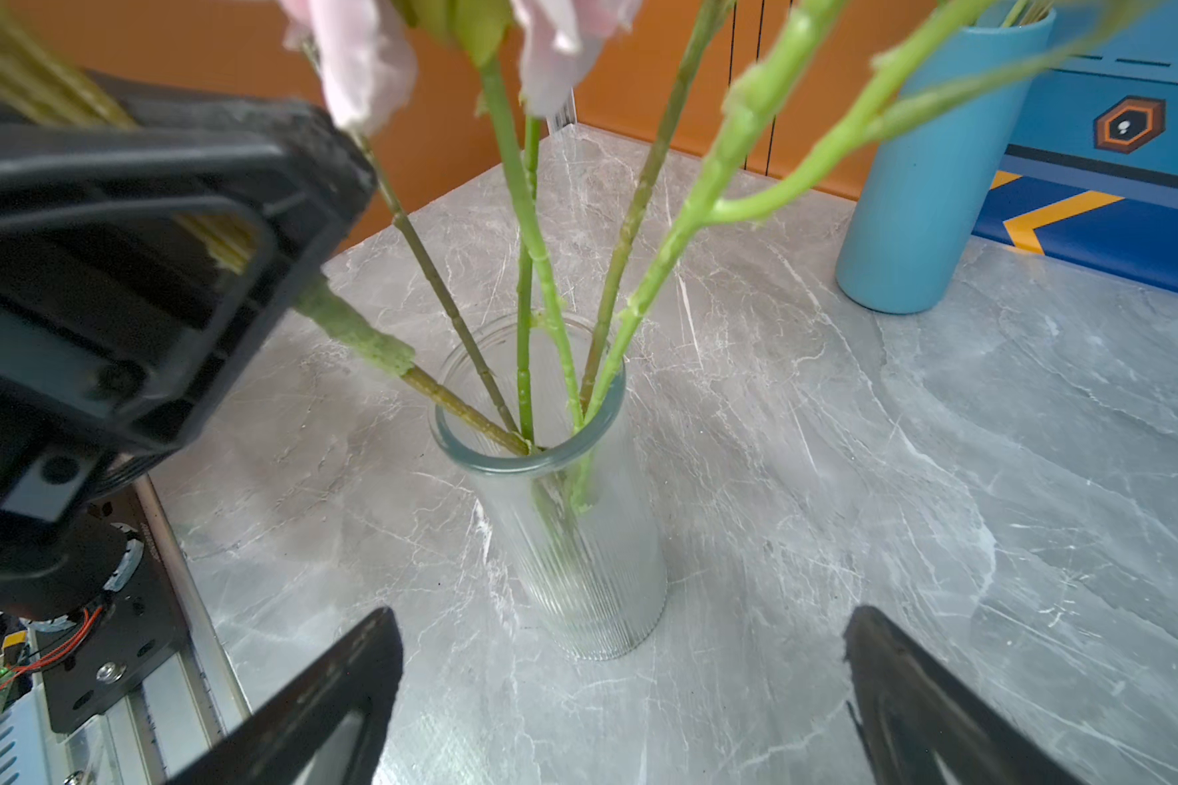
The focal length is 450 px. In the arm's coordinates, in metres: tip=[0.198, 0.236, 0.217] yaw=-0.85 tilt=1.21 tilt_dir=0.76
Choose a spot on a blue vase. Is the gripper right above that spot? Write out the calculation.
Blue vase: pixel (919, 180)
Spot straight below the gripper: (659, 740)
Gap right in the image ≈ 0.226 m
Gap up in the image ≈ 0.309 m
Image right, in the arm's axes = (cos(yaw), sin(yaw)) = (cos(-0.85), sin(-0.85)) = (0.660, -0.751)
Image up, in the arm's axes = (-sin(yaw), cos(yaw)) = (0.751, 0.660)
Move = gap right × image right + gap up × image up = 0.226 × (0.660, -0.751) + 0.309 × (0.751, 0.660) = (0.381, 0.034) m
New position = tip + move = (0.198, 0.236) + (0.381, 0.034) = (0.579, 0.270) m
Distance to move = √(0.381² + 0.034²) = 0.383 m
Lined up (within 0.02 m)? 0.383 ≥ 0.02, so no
